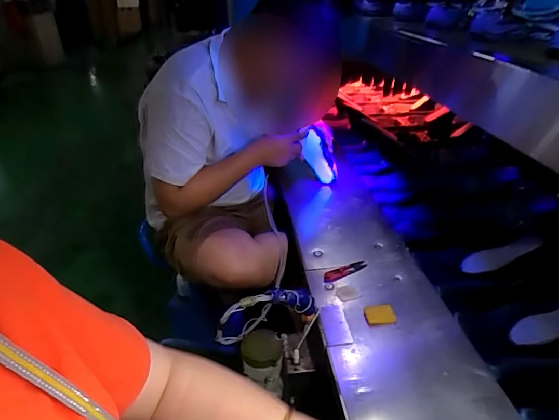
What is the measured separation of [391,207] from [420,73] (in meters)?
0.37

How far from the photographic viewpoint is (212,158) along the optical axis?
0.97 meters

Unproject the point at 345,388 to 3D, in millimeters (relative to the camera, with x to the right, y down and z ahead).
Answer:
(103, 278, 586)

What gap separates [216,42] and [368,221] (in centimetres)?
57.9

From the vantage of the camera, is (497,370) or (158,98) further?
(158,98)

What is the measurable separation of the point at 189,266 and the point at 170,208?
6.00 inches

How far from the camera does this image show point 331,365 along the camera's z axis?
0.61 m

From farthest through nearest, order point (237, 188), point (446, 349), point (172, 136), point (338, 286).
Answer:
point (237, 188)
point (172, 136)
point (338, 286)
point (446, 349)

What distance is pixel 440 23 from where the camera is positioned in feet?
2.77

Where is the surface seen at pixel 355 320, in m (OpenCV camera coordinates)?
(0.136, 0.200, 0.677)

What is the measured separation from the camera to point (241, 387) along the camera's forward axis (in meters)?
0.36

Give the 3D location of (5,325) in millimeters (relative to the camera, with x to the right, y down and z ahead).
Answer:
(-133, 56, 183)

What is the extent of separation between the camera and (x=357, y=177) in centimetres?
119.7

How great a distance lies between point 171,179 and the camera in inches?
33.58

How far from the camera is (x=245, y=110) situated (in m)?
0.97

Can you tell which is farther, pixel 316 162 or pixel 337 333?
pixel 316 162

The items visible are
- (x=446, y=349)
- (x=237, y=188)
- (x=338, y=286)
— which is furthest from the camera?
(x=237, y=188)

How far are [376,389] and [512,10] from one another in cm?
114.9

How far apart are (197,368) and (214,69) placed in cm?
72.9

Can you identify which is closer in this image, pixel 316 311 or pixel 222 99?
pixel 316 311

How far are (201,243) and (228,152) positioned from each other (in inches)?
10.12

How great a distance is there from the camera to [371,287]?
29.58 inches

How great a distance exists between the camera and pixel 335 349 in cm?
63.1
